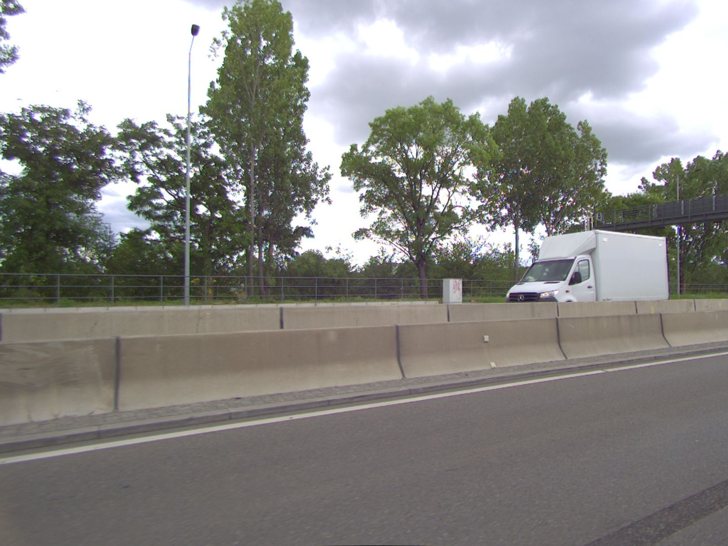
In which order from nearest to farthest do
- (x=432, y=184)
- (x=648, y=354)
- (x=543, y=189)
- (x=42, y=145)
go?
1. (x=648, y=354)
2. (x=42, y=145)
3. (x=432, y=184)
4. (x=543, y=189)

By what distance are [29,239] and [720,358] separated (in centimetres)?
2608

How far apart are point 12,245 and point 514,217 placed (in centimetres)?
3473

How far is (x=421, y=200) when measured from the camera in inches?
1334

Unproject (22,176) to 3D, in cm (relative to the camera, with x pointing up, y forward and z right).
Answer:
(423, 2118, -1560)

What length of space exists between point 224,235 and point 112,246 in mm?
7318

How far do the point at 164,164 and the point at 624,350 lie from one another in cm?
2270

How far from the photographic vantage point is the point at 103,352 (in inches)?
188

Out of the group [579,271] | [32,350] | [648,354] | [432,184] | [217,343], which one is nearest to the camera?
[32,350]

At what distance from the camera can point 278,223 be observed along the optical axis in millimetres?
26615

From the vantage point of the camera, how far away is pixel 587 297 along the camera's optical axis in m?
11.5

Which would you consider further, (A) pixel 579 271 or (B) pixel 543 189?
(B) pixel 543 189

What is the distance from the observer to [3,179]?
20312 mm

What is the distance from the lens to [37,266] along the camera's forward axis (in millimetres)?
21631

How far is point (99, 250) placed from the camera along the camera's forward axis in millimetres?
26556

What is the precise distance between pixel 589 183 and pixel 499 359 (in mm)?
40281

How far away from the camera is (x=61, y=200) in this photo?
21.8 metres

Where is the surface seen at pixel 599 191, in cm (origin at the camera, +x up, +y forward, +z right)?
(783, 4389, 2357)

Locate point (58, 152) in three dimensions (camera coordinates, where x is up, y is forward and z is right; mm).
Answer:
(5376, 21471, -14209)

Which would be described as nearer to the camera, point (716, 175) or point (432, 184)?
point (432, 184)

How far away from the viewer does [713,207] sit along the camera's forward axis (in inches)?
1074

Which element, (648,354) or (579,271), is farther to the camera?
(579,271)

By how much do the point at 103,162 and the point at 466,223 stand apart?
2510cm
